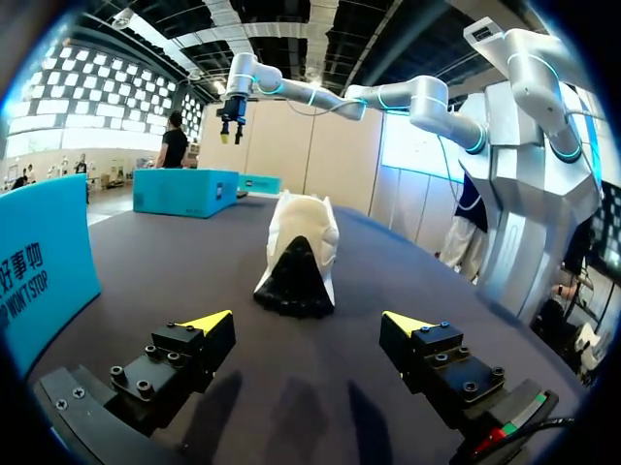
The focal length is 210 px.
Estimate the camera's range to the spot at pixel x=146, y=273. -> approx. 217 mm
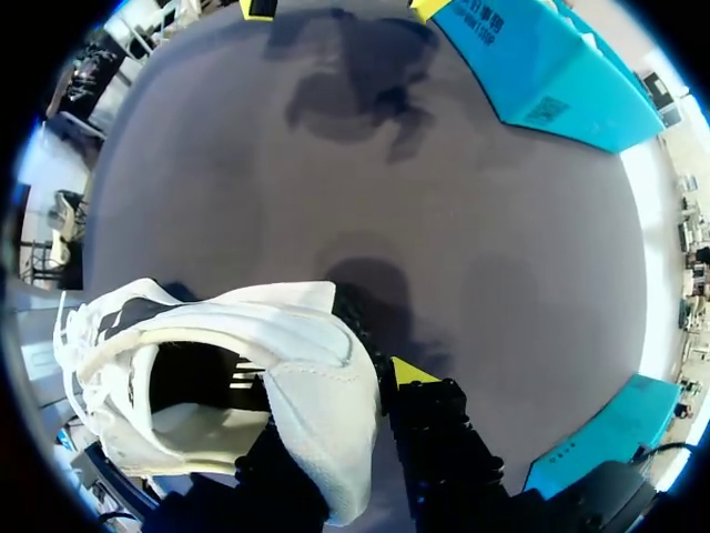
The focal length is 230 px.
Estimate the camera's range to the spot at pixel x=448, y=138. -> approx. 173 mm
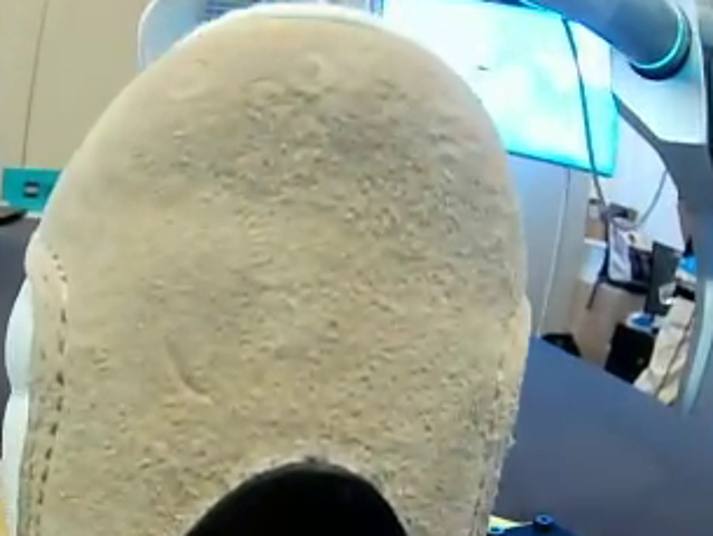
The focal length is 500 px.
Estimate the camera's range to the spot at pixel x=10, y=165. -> approx. 1939 mm
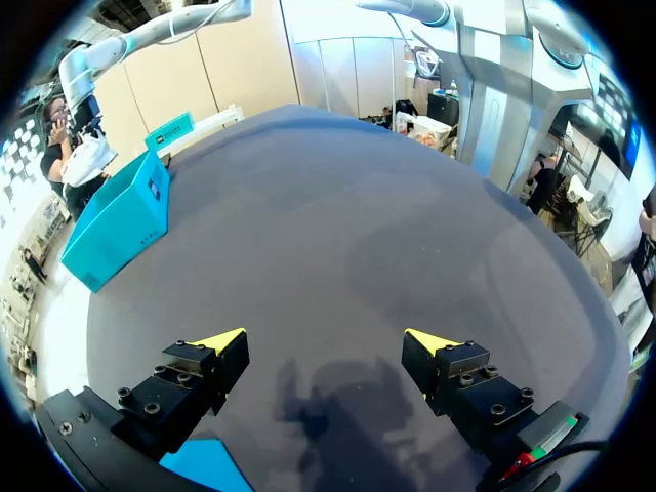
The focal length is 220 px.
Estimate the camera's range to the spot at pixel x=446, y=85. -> approx. 1839 mm
